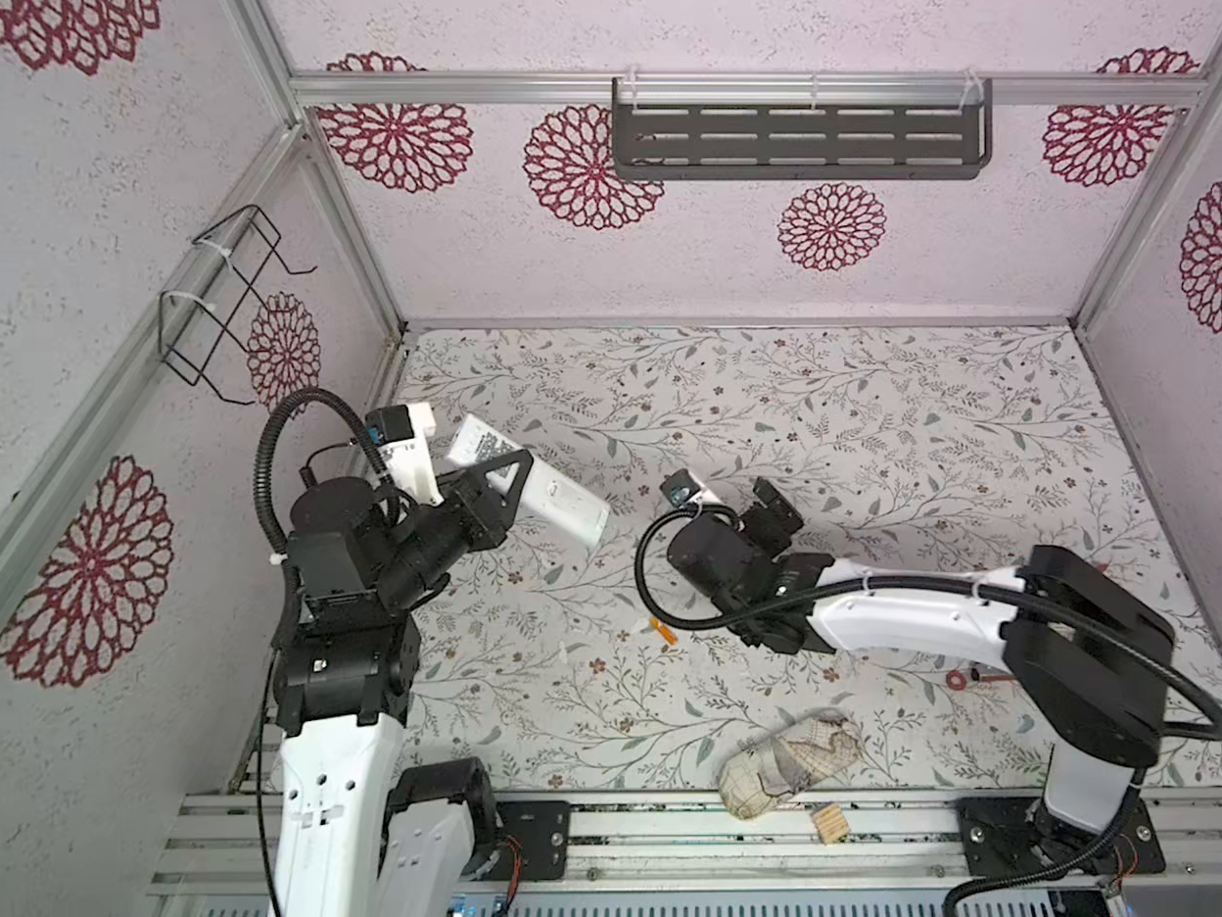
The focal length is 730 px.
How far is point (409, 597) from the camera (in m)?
0.575
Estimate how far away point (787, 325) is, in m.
1.258
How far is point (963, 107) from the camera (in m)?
0.955
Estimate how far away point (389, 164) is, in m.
1.042
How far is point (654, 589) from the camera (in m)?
0.938
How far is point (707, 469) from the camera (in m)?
1.053
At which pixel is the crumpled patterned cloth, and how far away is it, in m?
(795, 755), 0.776 m
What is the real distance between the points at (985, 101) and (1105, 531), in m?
0.592
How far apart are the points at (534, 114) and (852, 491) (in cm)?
68.1
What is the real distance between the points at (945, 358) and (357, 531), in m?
0.948
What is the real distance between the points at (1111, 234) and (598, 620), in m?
0.966
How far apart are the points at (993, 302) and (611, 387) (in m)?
0.674
